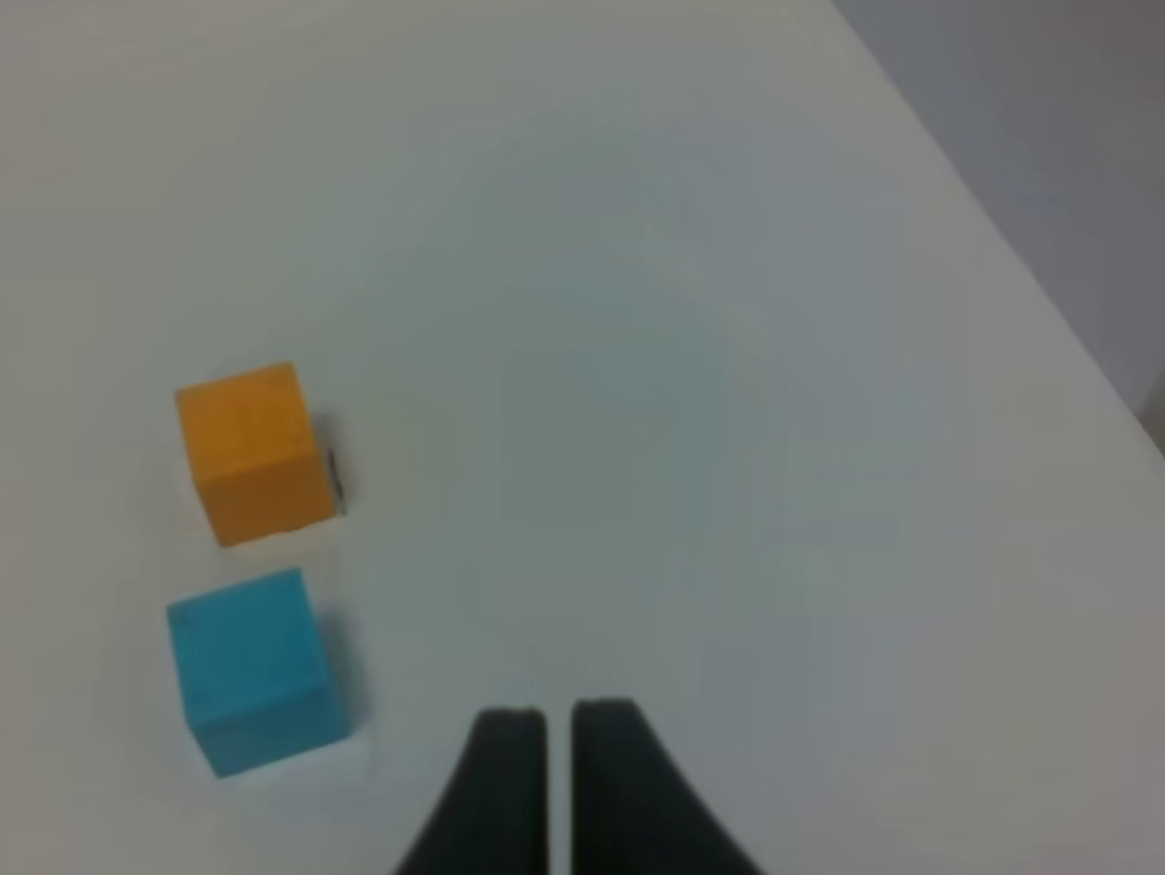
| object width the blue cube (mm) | 42 |
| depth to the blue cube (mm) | 356 |
